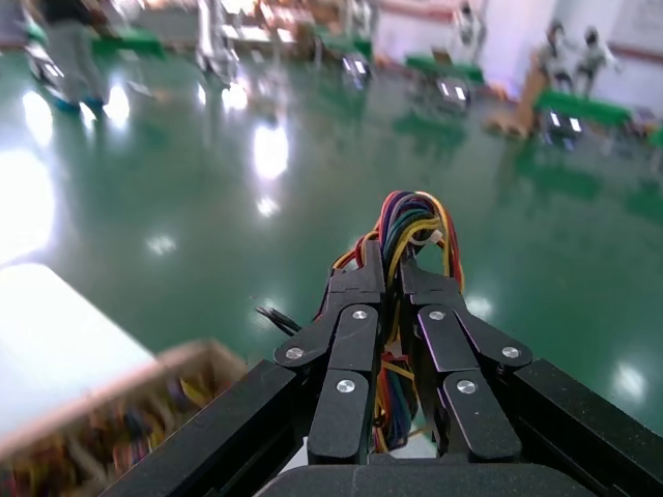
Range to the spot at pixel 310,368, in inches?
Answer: About 3.9 inches.
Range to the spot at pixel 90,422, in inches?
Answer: About 20.5 inches.
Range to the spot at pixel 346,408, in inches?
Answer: About 3.3 inches.
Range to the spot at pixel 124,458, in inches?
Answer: About 20.7 inches.
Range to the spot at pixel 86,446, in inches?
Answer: About 20.1 inches.
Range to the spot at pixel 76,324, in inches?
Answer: About 37.4 inches.
